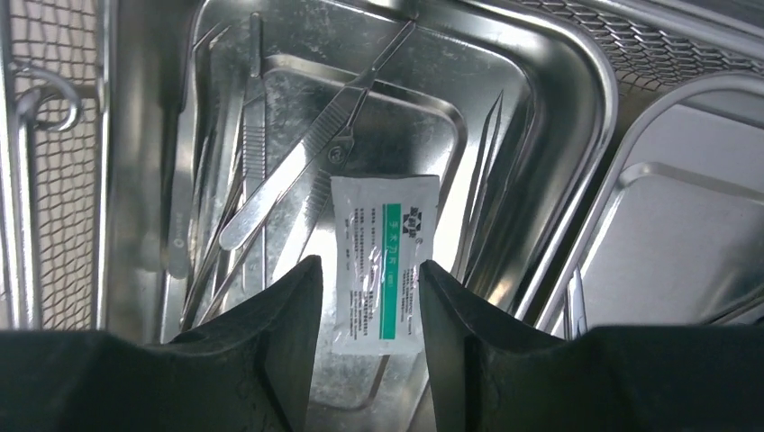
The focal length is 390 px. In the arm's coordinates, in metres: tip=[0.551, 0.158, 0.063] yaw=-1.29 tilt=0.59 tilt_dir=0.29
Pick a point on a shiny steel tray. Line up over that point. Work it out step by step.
Shiny steel tray: pixel (481, 49)
Going straight down, the gripper lands at: (370, 241)
Gap right in the picture: about 0.044 m
Gap up in the picture: about 0.082 m
Picture right, in the arm's axes = (cos(yaw), sin(yaw)) = (cos(-1.29), sin(-1.29)) = (0.277, -0.961)
Picture up, in the arm's axes = (-sin(yaw), cos(yaw)) = (0.961, 0.277)
Move = gap right * picture right + gap up * picture up = 0.044 * (0.277, -0.961) + 0.082 * (0.961, 0.277) = (0.091, -0.020) m
New position = tip + move = (0.551, 0.158) + (0.091, -0.020) = (0.642, 0.138) m
Distance to move = sqrt(0.091^2 + (-0.020)^2) = 0.093 m
Already lined up (within 0.02 m)? 0.093 >= 0.02, so no
